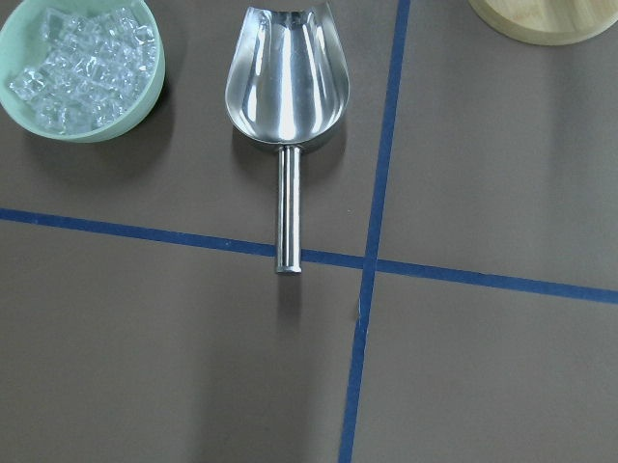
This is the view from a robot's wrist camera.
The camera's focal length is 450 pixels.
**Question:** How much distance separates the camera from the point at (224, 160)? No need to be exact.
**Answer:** roughly 38 cm

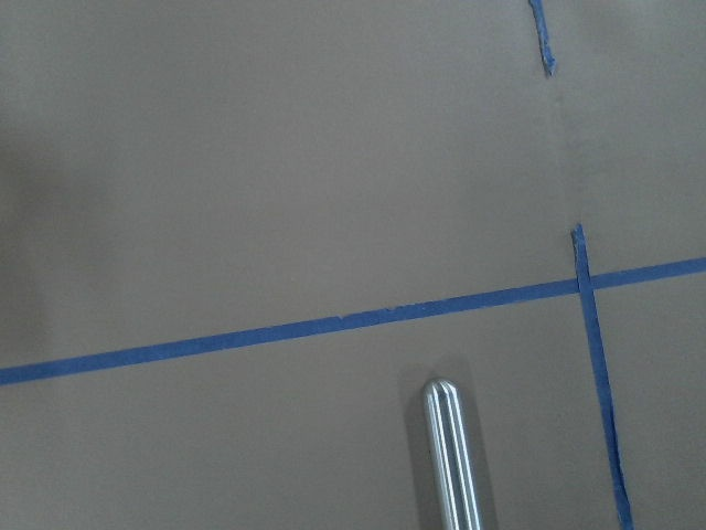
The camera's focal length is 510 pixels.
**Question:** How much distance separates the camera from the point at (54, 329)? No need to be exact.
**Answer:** roughly 31 cm

